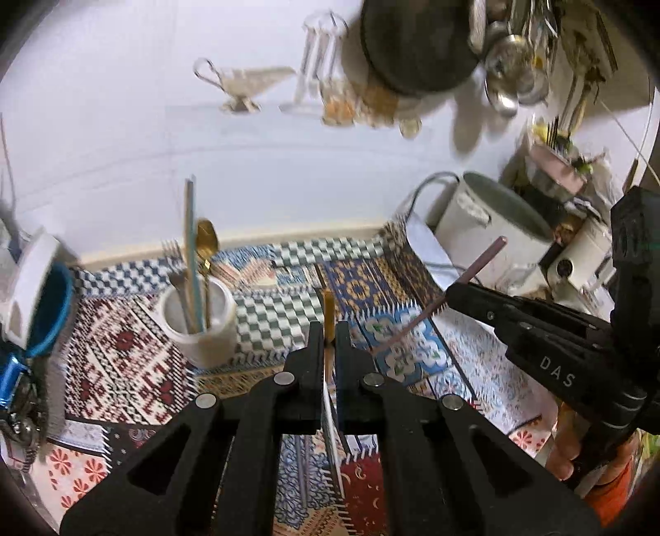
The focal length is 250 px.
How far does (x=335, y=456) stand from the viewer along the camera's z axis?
9.23 inches

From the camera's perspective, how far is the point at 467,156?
1.537 ft

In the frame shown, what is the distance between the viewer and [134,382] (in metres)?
0.232

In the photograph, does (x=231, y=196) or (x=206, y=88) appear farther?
(x=231, y=196)

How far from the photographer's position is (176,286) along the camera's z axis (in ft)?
0.835

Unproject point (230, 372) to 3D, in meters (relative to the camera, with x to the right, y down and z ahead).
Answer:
(-0.127, 0.136, 0.286)

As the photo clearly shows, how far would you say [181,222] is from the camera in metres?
0.350

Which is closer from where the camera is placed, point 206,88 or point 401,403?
point 401,403

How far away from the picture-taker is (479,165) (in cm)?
50.1

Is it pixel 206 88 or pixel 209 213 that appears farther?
pixel 209 213

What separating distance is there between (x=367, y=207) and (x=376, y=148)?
0.125 m

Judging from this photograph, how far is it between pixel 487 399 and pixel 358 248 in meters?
0.372

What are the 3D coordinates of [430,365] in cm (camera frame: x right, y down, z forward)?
(15.3, 15.3, 34.6)

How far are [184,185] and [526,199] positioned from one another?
0.758m

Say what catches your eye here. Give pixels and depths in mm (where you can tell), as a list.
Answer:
- white cooker [486,235]: 383 mm
- yellow chopstick [328,309]
- blue band [64,306]
- mauve chopstick [480,264]
- patterned mat [124,351]: 254 mm
- blue-green stick [190,231]: 253 mm

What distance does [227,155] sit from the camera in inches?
12.12

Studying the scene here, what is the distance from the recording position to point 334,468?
22.4cm

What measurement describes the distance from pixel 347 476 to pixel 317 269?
1.089ft
